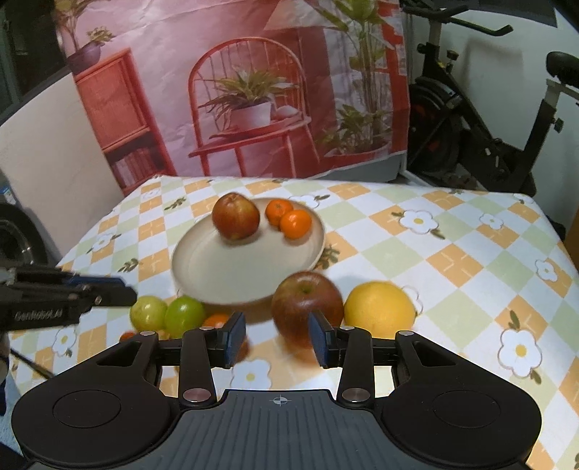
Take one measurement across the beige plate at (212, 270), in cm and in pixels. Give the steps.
True size: about 19.6 cm
Opposite edges: (174, 278), (323, 226)
Size in pixels = sqrt((323 - 174)^2 + (278 - 226)^2) = 158 px
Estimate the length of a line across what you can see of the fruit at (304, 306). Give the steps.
True size: about 6.0 cm
Opposite edges: (277, 328), (334, 285)
Size in pixels = sqrt((334 - 277)^2 + (328 - 285)^2) = 71 px
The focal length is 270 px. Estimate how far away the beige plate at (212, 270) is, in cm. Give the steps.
Distance from the camera = focal length * true size / size in pixels = 270 * 19.6 / 158 = 33.5 cm
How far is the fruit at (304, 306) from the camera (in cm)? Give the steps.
Distance from the camera = focal length * true size / size in pixels = 270 * 6.0 / 71 = 22.8 cm
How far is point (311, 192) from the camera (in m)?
0.45
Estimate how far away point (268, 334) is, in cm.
26.0
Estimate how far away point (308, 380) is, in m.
0.22
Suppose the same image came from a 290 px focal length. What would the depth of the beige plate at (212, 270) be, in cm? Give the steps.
Distance from the camera = focal length * true size / size in pixels = 290 * 19.6 / 158 = 36.0 cm
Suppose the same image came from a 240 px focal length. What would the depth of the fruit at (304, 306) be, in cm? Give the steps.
Distance from the camera = focal length * true size / size in pixels = 240 * 6.0 / 71 = 20.3 cm
